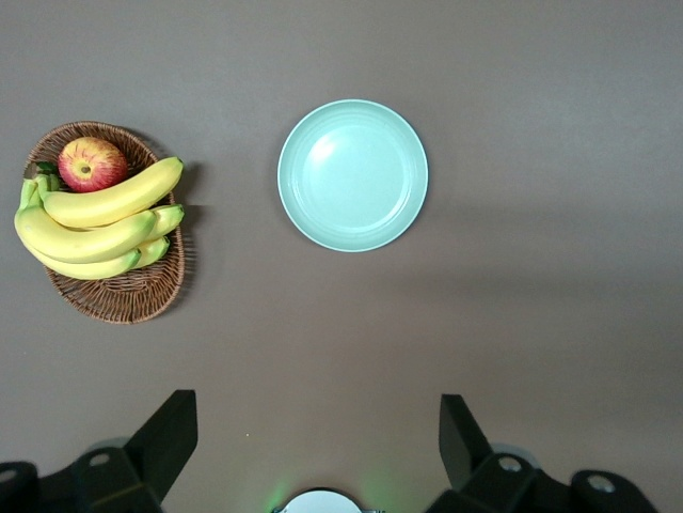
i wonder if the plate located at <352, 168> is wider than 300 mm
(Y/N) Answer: N
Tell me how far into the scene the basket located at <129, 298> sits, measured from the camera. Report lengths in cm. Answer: The depth is 61 cm.
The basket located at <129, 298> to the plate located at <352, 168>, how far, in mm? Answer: approx 378 mm
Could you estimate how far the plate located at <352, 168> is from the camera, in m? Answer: Looks like 0.56 m.
